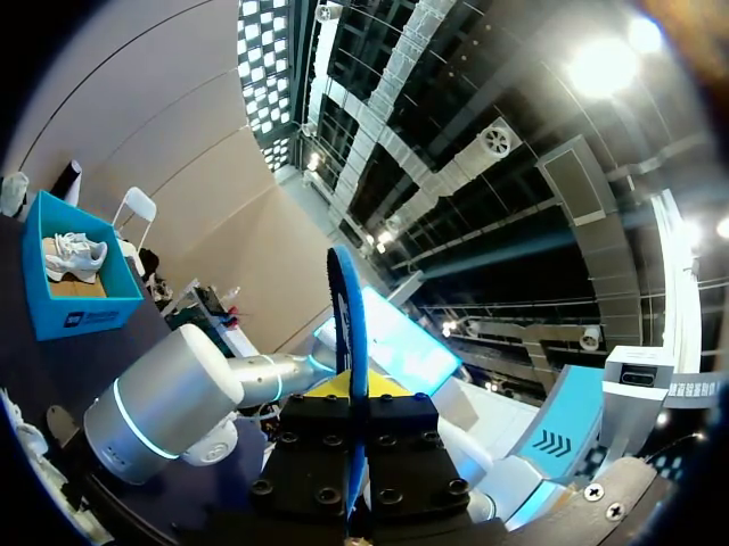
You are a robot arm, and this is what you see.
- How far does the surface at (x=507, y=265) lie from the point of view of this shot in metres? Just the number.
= 5.54
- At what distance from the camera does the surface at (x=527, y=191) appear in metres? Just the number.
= 4.39
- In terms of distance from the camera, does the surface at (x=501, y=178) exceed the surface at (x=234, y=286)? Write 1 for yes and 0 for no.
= 1
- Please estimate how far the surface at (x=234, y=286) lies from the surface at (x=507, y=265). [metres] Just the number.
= 6.14
